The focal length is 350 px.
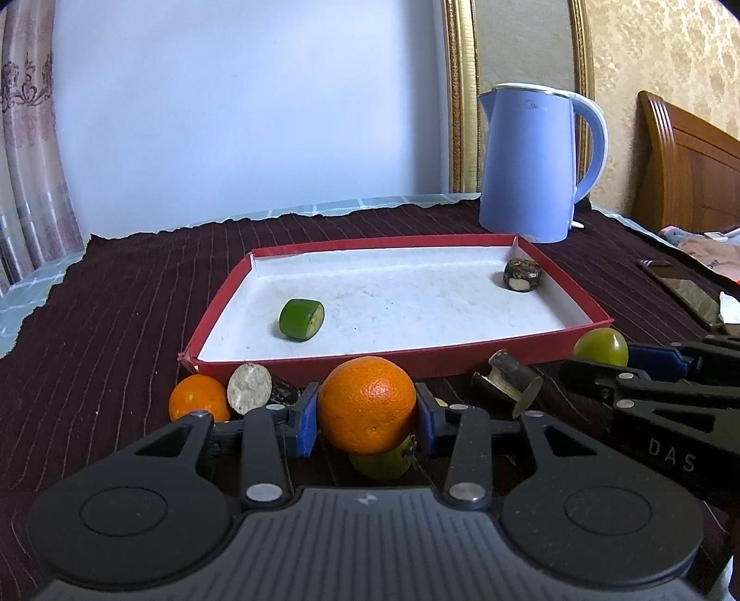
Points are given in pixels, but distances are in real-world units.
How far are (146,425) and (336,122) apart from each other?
32.78 inches

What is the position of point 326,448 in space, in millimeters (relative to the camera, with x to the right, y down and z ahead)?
(-24, 84, 196)

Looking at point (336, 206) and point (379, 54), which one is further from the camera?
point (379, 54)

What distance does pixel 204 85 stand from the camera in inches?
28.42

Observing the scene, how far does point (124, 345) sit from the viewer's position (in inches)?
11.36

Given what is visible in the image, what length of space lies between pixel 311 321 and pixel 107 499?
23.0cm

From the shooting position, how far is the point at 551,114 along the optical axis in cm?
38.2

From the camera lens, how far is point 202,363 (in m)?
0.21

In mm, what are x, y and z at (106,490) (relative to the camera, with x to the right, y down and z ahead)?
(-54, 38, 49)

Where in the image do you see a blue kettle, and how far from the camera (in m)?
(531, 162), 0.420 m

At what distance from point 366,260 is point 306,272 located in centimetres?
6.8

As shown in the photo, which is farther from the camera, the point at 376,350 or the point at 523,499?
the point at 376,350

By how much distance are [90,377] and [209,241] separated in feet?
1.08

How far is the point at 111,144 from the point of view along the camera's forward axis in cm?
76.2

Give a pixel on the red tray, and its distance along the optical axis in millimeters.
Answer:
(462, 358), 227 millimeters

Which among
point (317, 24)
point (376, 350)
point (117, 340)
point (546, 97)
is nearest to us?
point (376, 350)

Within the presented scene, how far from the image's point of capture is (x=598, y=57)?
0.62 metres

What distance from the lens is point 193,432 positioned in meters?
0.08

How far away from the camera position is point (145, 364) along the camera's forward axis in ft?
0.86
